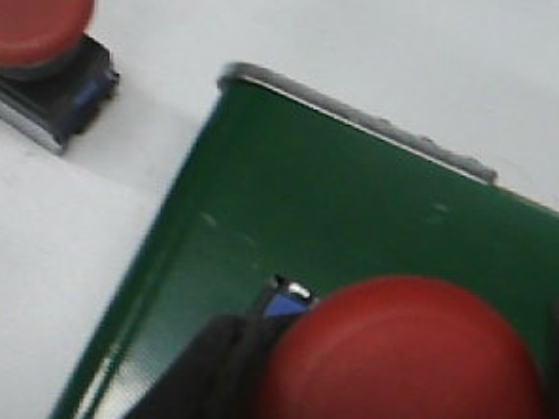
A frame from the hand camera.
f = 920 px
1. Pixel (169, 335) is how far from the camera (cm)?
Approx. 23.0 cm
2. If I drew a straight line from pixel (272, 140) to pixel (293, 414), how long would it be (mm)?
Approx. 139 mm
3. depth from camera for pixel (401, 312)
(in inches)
Approx. 4.6 in
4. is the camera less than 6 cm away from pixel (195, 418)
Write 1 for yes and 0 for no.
0
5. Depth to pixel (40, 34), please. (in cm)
Approx. 24.0 cm
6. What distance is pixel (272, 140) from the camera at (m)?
Approx. 0.245 m
